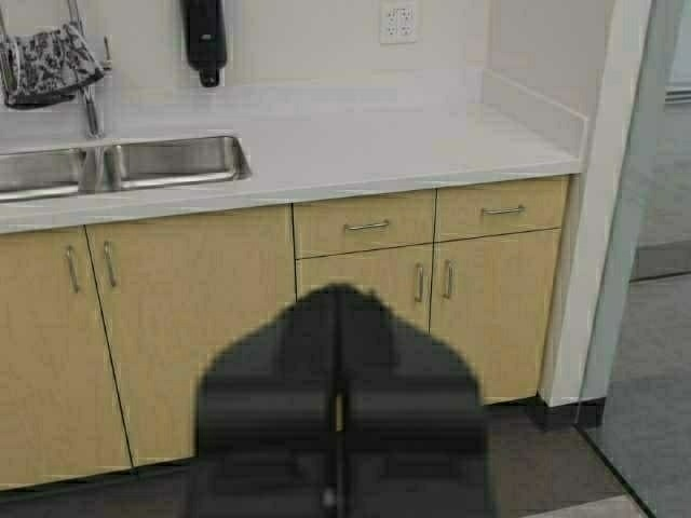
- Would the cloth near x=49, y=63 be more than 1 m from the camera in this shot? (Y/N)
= Y
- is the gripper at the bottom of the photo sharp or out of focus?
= out of focus
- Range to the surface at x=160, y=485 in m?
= 1.78
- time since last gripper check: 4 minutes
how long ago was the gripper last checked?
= the gripper was last checked 4 minutes ago.
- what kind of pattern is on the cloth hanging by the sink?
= a dark and light floral-like print
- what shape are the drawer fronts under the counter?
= rectangular
